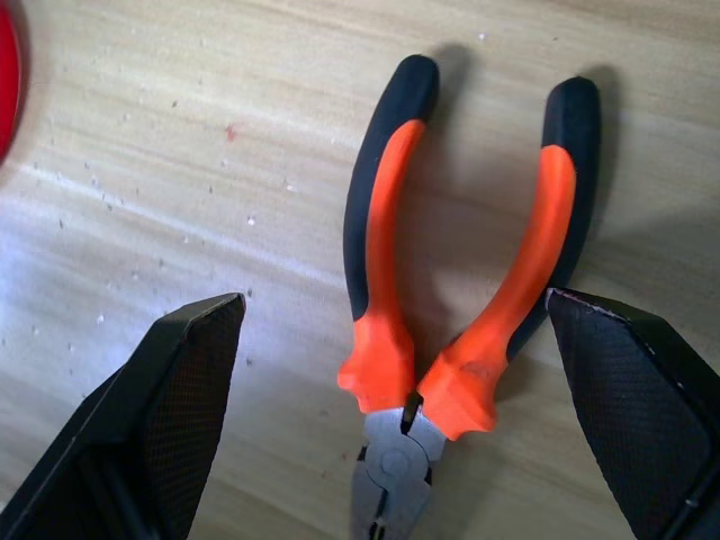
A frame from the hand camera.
Prompt: The spot at pixel (155, 72) is less than 2 inches from camera, true?
Response: no

Prompt: depth of the spot at pixel (325, 44)
I need it in inches.
Response: 5 inches

Prompt: how far apart the spot at pixel (452, 207) and the spot at pixel (529, 492)
I need it in inches.
Response: 3 inches

Prompt: Where along the depth axis is the spot at pixel (645, 138), counting from the camera in inches?
Response: 4 inches

Prompt: Can you tell how far the spot at pixel (164, 32) is from the camera in inches?
Response: 5 inches

Prompt: What's the camera's distance to the spot at pixel (536, 446) in inches?
Response: 5 inches

